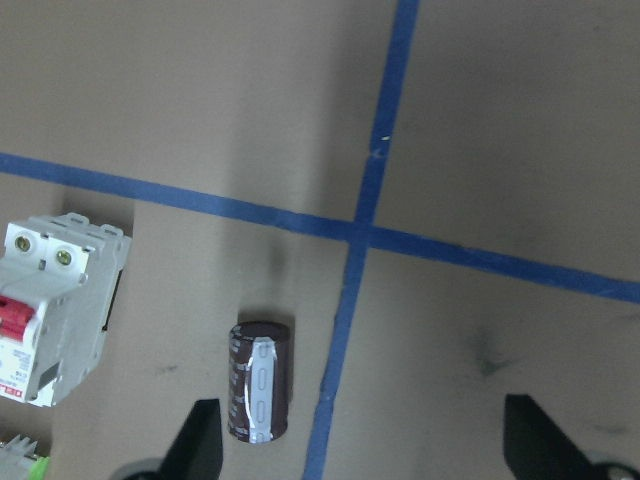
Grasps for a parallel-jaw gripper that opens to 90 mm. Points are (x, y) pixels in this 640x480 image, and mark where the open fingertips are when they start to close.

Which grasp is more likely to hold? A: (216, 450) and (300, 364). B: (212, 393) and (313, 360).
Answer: B

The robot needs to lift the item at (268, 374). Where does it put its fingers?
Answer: [[213, 369], [311, 374]]

